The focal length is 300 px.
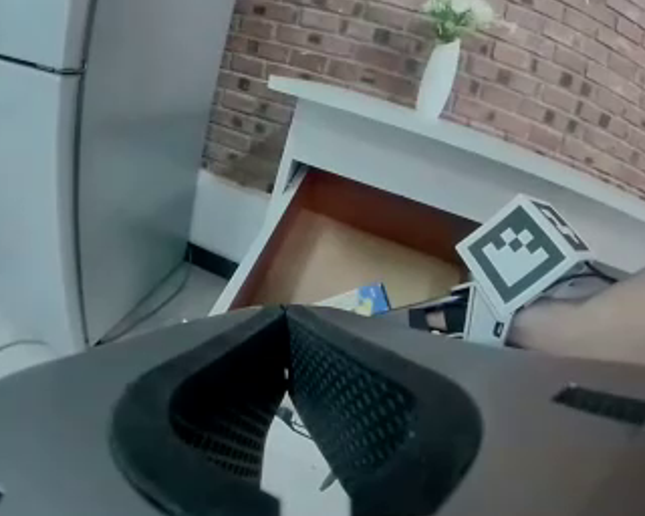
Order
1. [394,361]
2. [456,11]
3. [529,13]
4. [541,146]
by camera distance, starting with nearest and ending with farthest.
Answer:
[394,361] < [456,11] < [529,13] < [541,146]

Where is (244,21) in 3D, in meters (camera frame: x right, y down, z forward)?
(-0.224, -0.692, 0.701)

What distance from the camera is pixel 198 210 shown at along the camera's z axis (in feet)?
3.342

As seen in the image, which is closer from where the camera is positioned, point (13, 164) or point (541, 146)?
point (13, 164)

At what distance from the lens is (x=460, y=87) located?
2.419 feet

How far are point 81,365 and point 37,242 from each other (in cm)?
61.7

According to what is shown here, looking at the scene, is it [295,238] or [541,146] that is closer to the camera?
[295,238]

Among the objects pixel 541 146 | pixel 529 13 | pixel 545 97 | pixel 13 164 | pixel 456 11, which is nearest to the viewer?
pixel 13 164

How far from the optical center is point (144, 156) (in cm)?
58.9

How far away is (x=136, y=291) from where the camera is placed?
0.827 metres

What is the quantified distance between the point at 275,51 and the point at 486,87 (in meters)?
0.633

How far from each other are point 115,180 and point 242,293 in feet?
1.410

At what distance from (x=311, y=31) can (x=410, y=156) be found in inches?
25.58

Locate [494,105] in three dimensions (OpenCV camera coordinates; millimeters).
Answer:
(509, -400, 750)

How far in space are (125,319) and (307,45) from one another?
981 millimetres

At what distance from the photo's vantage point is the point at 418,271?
0.490m

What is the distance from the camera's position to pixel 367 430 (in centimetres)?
8.4

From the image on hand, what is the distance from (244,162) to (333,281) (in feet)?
2.141

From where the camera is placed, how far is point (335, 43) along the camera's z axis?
0.714 meters

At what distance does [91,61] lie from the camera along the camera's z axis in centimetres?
32.1

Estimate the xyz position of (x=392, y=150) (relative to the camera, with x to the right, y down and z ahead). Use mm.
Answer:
(82, -119, 332)

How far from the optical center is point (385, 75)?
74.7cm

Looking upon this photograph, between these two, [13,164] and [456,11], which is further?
[456,11]
